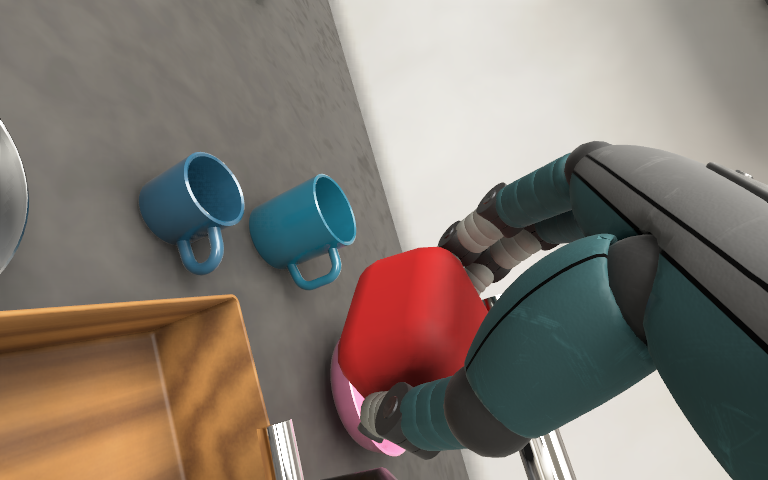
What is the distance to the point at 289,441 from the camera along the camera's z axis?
25.3 cm

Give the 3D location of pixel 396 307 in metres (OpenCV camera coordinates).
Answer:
(0.004, 0.020, 0.132)

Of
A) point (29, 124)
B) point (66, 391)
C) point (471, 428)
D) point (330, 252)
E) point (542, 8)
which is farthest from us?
point (542, 8)

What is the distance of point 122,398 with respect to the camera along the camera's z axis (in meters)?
0.319

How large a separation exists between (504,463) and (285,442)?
2.407 feet

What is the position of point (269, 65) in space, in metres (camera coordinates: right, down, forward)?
(-0.182, -0.278, 0.727)

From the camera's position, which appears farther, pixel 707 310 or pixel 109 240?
pixel 109 240

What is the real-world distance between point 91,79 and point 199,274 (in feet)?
0.643

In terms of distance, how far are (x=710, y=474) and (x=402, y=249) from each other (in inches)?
25.87

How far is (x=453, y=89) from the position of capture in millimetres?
1012

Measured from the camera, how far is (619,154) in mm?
95

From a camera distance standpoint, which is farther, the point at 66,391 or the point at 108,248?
the point at 108,248

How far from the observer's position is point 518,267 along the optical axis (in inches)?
35.36

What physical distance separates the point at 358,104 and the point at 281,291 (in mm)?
666

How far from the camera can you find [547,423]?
8.1 centimetres

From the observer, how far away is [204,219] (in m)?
0.381

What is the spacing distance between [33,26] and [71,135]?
0.095 m

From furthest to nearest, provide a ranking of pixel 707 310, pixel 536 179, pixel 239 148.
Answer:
pixel 239 148, pixel 536 179, pixel 707 310

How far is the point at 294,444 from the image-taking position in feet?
0.841

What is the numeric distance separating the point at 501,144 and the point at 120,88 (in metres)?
0.718

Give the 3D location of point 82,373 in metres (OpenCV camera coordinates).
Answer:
(-0.198, 0.088, 0.301)

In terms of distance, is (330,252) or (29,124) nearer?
(29,124)

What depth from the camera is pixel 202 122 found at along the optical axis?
51.9 centimetres
